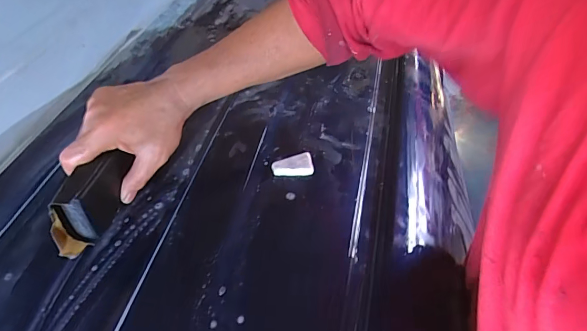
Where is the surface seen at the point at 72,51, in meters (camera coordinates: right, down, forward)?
(-0.422, -0.216, 0.724)

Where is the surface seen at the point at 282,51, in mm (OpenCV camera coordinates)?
(-12, -120, 399)

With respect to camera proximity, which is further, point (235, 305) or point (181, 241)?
point (181, 241)

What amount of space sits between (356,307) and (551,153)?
0.709 feet

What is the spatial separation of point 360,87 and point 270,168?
0.745ft

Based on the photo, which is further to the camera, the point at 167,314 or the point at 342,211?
the point at 342,211

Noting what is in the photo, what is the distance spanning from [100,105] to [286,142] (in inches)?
8.81

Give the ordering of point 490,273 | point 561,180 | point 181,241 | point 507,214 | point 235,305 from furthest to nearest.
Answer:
point 181,241 > point 235,305 > point 490,273 > point 507,214 > point 561,180

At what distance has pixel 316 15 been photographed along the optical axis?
386 millimetres

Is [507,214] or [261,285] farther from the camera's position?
[261,285]

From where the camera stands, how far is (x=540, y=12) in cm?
22.5

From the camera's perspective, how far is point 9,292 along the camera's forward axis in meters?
0.363

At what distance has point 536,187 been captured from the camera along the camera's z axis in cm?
24.7

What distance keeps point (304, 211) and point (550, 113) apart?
25.1cm

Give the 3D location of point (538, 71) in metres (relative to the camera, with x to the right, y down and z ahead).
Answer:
(0.152, -0.058, 0.236)

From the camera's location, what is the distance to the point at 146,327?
0.329 metres

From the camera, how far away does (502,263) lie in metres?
0.296

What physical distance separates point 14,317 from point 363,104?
0.481m

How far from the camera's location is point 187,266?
0.370 m

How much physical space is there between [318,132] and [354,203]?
5.04 inches

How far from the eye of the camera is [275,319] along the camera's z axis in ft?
1.133

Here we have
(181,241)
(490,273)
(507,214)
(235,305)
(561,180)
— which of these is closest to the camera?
(561,180)

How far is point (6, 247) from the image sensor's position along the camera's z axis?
397mm
